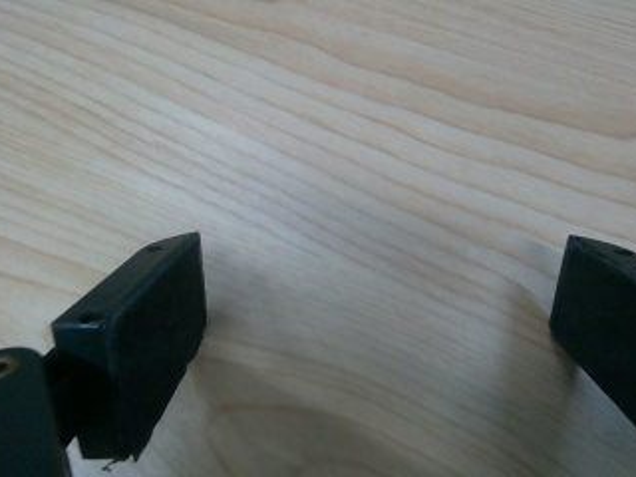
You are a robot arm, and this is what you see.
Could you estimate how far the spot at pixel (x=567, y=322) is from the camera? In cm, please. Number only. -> 8.9
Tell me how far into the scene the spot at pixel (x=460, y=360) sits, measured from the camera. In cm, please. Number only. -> 9.9
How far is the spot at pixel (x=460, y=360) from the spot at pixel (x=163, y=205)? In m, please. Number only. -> 0.088
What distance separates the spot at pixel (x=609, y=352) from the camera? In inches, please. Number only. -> 2.9
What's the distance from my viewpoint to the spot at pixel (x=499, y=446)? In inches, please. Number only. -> 3.6
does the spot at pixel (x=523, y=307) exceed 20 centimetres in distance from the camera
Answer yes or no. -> no
